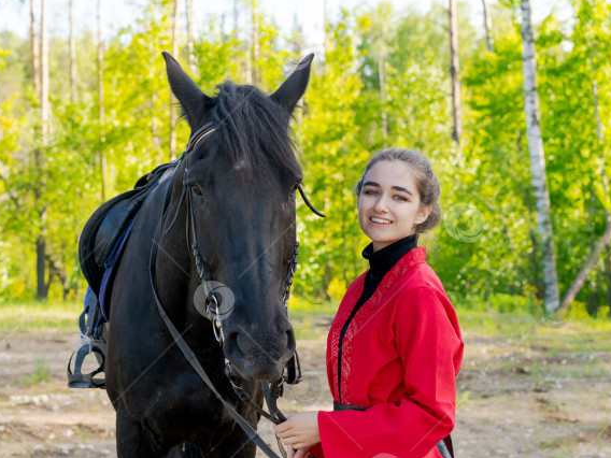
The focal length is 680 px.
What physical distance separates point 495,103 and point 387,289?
51.5ft

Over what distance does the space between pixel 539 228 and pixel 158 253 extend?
35.5 feet

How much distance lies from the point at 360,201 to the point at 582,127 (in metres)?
12.7

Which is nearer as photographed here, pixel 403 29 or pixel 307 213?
pixel 307 213

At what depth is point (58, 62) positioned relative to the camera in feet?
124

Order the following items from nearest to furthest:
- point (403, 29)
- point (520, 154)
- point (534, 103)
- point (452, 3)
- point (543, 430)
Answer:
1. point (543, 430)
2. point (534, 103)
3. point (520, 154)
4. point (452, 3)
5. point (403, 29)

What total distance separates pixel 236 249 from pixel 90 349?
2123mm

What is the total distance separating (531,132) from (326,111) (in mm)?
4019

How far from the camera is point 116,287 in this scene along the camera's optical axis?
129 inches

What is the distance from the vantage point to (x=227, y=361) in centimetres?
207

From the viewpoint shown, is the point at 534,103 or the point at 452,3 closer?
the point at 534,103

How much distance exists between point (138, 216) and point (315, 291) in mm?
12459

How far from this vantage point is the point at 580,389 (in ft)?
25.8

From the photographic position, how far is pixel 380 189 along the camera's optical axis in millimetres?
2223

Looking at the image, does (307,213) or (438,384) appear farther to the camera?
(307,213)

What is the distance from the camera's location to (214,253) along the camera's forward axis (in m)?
2.26

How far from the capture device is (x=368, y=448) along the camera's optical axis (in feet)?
6.57

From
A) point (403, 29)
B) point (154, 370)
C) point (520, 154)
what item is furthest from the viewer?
point (403, 29)

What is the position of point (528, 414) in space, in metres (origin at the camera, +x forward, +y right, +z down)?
(7.02, 2.28, 1.90)

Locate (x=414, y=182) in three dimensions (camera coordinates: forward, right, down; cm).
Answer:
(219, 35, -15)

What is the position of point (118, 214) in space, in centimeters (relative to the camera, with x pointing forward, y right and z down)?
(387, -108, -8)

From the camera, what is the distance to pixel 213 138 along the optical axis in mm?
2358

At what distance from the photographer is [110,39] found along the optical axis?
24293 mm
